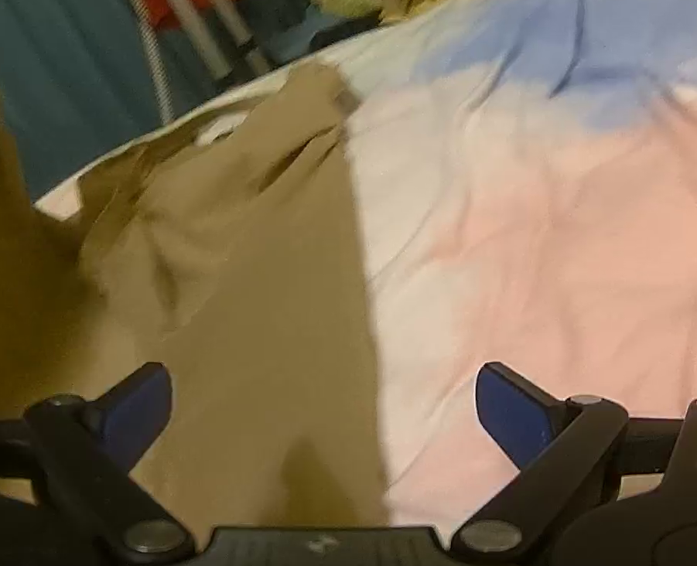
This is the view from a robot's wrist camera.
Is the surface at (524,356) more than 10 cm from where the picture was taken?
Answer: Yes
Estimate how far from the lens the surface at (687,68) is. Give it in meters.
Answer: 0.310
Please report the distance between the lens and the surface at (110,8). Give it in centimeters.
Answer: 146.4
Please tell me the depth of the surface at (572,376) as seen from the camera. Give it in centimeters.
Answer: 21.9
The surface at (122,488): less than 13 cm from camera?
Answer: Yes
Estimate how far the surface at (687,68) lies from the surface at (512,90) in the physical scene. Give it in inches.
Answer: 4.9
